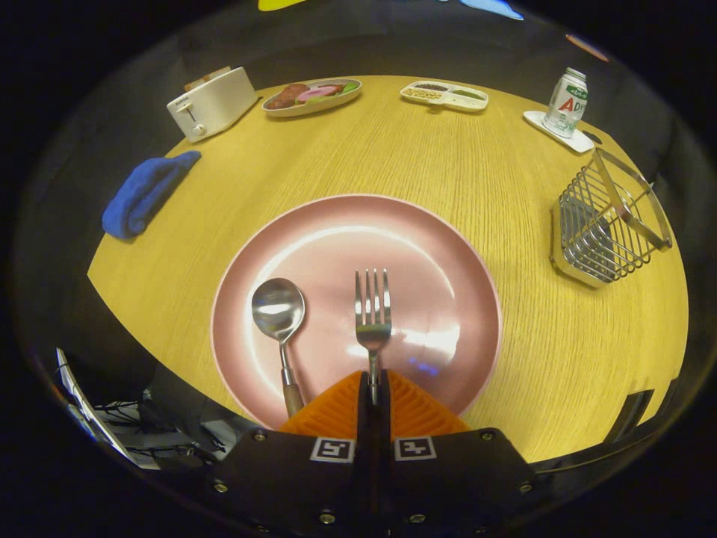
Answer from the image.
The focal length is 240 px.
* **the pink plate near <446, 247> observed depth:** 16.8 cm
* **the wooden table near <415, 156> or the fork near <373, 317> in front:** The fork
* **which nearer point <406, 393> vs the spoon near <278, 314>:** Point <406, 393>
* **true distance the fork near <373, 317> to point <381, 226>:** 8.1 cm
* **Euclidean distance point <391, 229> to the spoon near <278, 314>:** 11.2 cm
